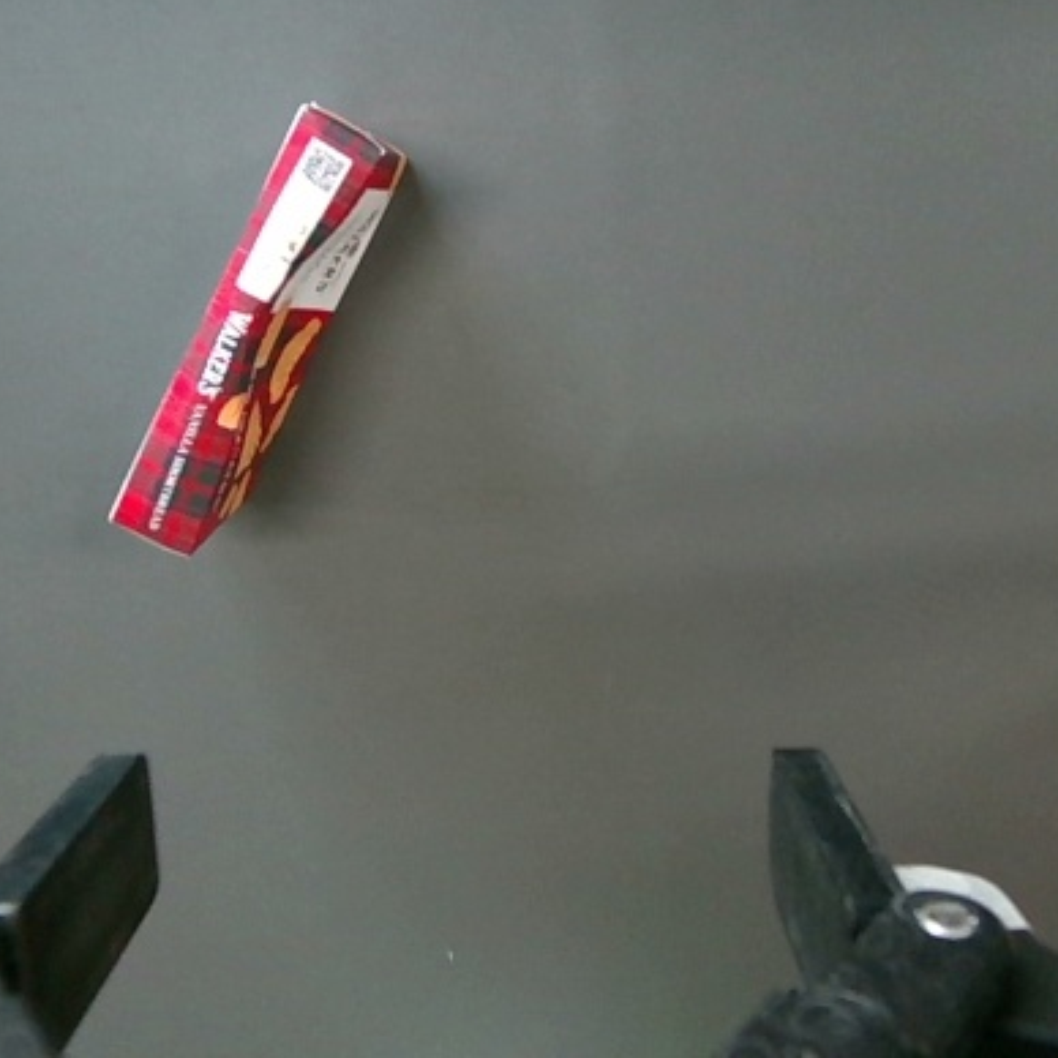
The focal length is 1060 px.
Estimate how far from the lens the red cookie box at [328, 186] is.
about 43.9 cm
